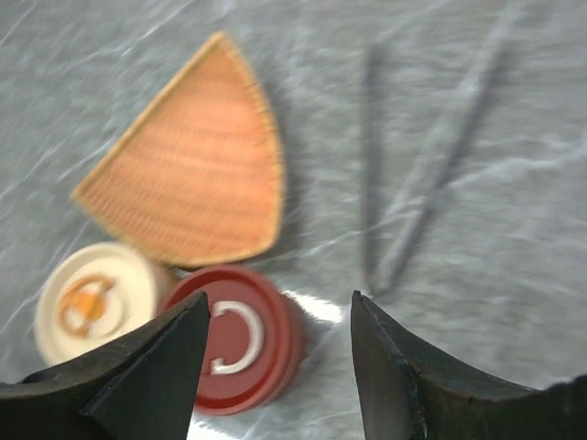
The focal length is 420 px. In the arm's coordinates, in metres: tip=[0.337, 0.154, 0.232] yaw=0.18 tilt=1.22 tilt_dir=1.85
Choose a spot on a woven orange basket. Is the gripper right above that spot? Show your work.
Woven orange basket: at (199, 180)
Spot straight below the gripper: (358, 355)
Offset right in the image ~ -0.154 m
Offset up in the image ~ 0.180 m
Image right, in the arm's axes = (cos(yaw), sin(yaw)) = (cos(0.18), sin(0.18)) = (0.984, 0.179)
Image up, in the arm's axes = (-sin(yaw), cos(yaw)) = (-0.179, 0.984)
Move = offset right * image right + offset up * image up = -0.154 * (0.984, 0.179) + 0.180 * (-0.179, 0.984) = (-0.184, 0.150) m
Target = tip + move = (0.337, 0.154) + (-0.184, 0.150) = (0.153, 0.304) m
Distance to move = sqrt((-0.184)**2 + 0.150**2) = 0.237 m
Lined up (within 0.02 m)? 0.237 >= 0.02, so no
